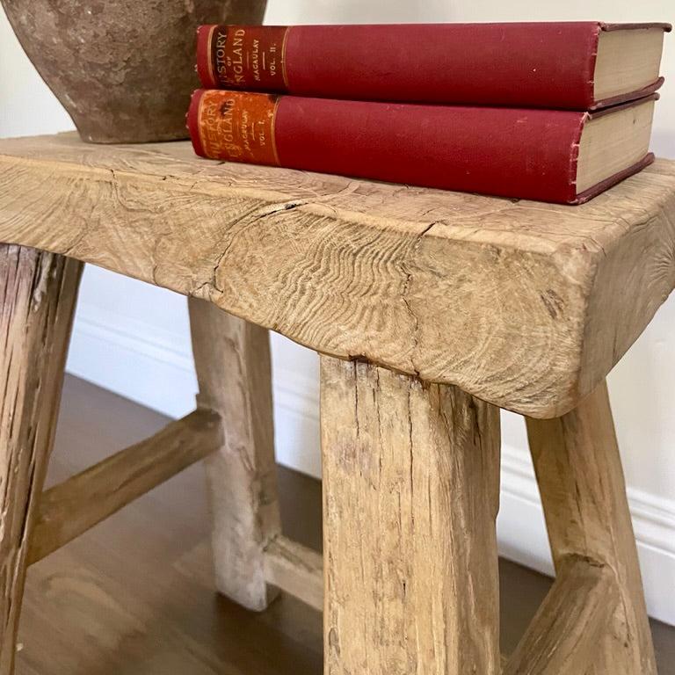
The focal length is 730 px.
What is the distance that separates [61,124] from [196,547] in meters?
0.83

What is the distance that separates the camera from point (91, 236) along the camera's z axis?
0.53 m

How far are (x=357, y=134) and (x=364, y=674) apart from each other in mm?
342

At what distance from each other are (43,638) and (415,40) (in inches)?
34.4

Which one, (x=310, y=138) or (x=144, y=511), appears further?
(x=144, y=511)

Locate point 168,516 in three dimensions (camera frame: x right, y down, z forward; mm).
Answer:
(-275, 291, 1189)

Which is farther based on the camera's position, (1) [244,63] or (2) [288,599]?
(2) [288,599]

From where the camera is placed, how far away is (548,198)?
42cm

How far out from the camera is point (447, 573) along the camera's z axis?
421 mm

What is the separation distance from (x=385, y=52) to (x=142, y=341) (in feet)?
3.65

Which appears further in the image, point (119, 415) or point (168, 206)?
point (119, 415)

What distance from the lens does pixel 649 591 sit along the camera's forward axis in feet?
3.12

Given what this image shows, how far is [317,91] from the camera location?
493 mm

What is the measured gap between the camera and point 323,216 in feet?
1.35

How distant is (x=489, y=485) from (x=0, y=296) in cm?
46

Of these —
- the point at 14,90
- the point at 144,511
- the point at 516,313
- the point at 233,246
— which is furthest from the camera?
the point at 14,90

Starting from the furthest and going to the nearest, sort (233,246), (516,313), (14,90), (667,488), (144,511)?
(14,90), (144,511), (667,488), (233,246), (516,313)

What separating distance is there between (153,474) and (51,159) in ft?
1.38

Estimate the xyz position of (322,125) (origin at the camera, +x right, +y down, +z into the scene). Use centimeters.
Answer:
(-1, -14, 48)

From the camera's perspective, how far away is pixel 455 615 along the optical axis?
43cm

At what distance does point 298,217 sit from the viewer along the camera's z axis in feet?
1.38

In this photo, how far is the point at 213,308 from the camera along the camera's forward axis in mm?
859

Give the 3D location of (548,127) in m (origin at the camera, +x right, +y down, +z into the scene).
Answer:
(0.12, -0.12, 0.40)
